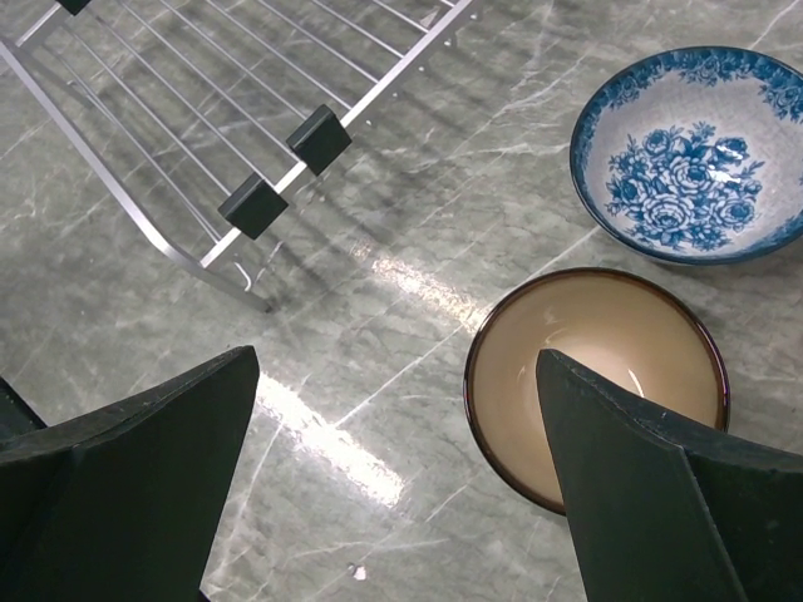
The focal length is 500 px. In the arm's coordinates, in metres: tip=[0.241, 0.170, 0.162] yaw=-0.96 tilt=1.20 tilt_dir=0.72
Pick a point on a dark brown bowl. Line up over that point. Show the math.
Dark brown bowl: at (640, 332)
Where the gripper would land: (457, 394)
Gap right in the image ≈ 0.087 m
Gap up in the image ≈ 0.029 m
Image right, in the arm's axes = (cos(yaw), sin(yaw)) = (cos(-0.96), sin(-0.96)) = (0.574, -0.819)
Image up, in the arm's axes = (-sin(yaw), cos(yaw)) = (0.819, 0.574)
Move = gap right · image right + gap up · image up = 0.087 · (0.574, -0.819) + 0.029 · (0.819, 0.574) = (0.074, -0.055) m
Target = tip + move = (0.241, 0.170) + (0.074, -0.055) = (0.315, 0.115) m
Length of the move = √(0.074² + (-0.055)²) = 0.092 m
Lined up already (within 0.02 m)? 0.092 ≥ 0.02, so no
